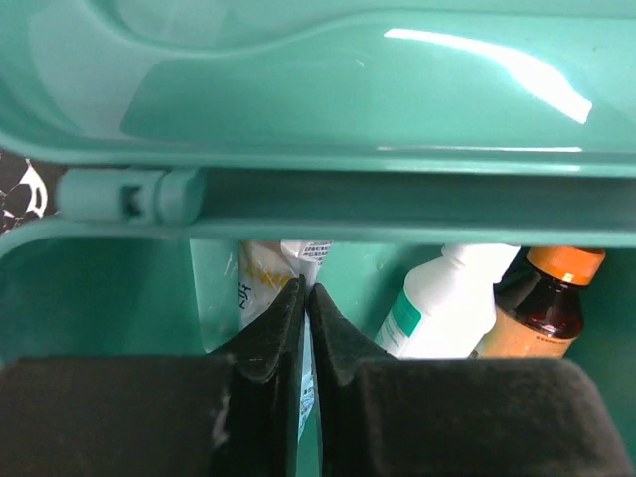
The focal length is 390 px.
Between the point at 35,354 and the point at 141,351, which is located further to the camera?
the point at 141,351

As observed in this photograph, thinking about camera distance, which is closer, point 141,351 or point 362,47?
point 362,47

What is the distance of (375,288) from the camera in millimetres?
218

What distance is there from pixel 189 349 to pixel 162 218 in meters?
0.16

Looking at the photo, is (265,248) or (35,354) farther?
(265,248)

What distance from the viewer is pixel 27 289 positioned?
81 millimetres

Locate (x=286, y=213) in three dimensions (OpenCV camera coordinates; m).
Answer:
(-0.004, -0.005, 0.070)

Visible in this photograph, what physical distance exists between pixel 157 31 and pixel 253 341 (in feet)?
0.21

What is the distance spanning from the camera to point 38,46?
68 millimetres

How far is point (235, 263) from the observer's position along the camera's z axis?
208mm

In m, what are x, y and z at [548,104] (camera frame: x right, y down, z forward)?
(0.045, -0.026, 0.072)

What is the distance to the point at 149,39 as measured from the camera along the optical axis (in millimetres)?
71

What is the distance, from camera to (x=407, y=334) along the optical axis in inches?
7.26

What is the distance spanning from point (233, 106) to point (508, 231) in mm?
54

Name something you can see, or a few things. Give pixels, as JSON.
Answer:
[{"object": "printed sachet", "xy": [260, 273]}]

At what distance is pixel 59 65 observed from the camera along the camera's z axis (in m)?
0.07

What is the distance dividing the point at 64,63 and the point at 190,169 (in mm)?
31

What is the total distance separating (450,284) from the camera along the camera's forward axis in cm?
17.7
